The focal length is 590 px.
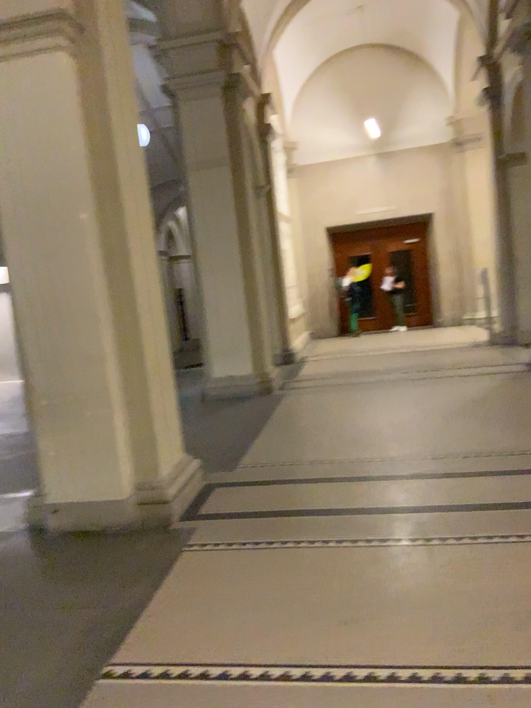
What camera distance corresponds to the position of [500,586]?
271cm

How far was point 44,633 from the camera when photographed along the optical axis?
277 cm

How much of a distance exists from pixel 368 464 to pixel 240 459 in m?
1.08

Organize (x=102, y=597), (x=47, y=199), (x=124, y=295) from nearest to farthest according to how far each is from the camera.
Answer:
(x=102, y=597) → (x=47, y=199) → (x=124, y=295)

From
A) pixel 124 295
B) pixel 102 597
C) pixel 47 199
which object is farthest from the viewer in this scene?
pixel 124 295

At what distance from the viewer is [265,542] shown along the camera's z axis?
3.44m

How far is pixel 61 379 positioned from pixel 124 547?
3.73 feet

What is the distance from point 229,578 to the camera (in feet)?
10.0

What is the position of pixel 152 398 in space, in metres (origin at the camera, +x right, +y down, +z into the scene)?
(-0.80, 0.32, 4.15)

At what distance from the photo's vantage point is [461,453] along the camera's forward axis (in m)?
4.57

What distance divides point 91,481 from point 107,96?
98.1 inches

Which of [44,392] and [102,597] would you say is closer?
[102,597]

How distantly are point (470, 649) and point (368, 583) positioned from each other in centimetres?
64

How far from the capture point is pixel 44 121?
3621mm

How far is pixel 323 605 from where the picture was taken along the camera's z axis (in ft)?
8.85

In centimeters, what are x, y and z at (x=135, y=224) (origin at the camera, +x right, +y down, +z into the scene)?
(-88, -86, 399)

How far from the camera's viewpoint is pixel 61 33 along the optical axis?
139 inches

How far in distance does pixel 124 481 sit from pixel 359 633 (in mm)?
1983

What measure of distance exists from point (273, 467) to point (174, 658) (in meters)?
2.37

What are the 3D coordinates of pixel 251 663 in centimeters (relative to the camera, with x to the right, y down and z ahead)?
(-6, 123, 235)

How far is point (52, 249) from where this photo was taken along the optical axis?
3711 millimetres

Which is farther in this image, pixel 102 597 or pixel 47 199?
pixel 47 199
